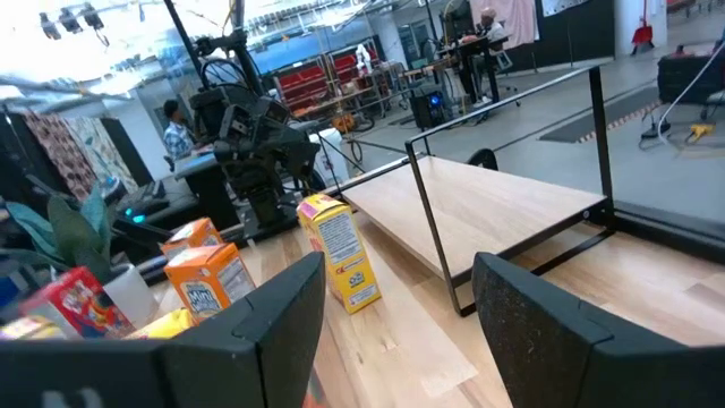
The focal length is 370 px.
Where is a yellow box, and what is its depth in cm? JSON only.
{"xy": [323, 213], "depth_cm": 38.8}
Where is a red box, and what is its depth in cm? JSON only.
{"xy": [71, 302], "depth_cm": 45.8}
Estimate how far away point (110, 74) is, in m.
4.137
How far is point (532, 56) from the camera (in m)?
5.297
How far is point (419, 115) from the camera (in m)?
5.022
